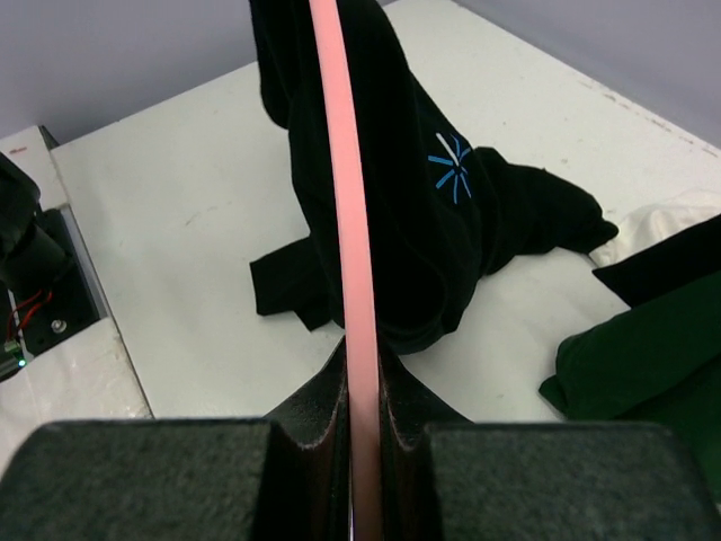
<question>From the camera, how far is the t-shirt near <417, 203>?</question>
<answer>0.208 metres</answer>
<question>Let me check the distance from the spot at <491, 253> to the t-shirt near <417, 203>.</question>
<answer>0.245 metres</answer>
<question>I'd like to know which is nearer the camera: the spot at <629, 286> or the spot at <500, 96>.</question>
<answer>the spot at <629, 286></answer>
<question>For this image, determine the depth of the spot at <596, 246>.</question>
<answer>0.461 metres</answer>
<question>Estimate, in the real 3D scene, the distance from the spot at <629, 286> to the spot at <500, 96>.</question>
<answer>0.416 metres</answer>
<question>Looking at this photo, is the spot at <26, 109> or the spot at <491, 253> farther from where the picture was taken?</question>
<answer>the spot at <26, 109></answer>
